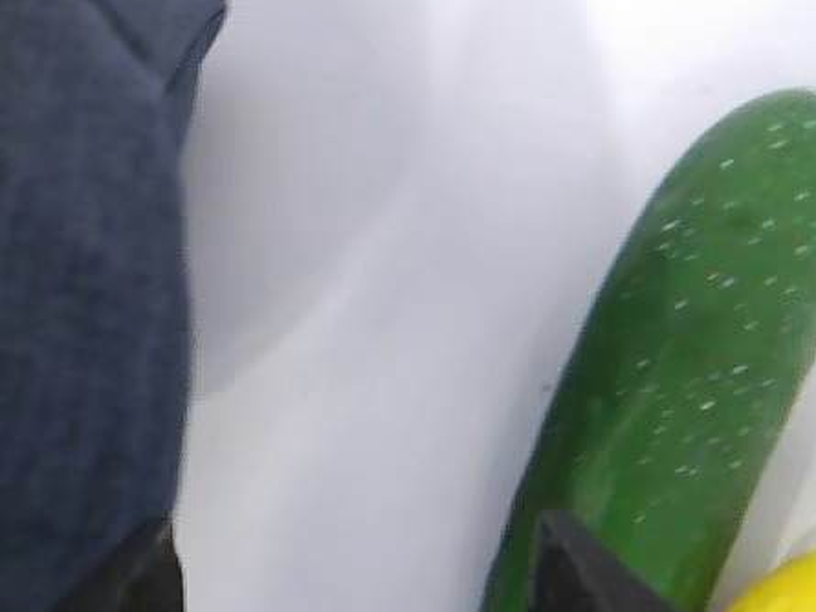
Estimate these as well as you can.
Could you estimate how far the cucumber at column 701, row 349 is from the fingertips of the gripper (millimeters)?
I estimate 87 mm.
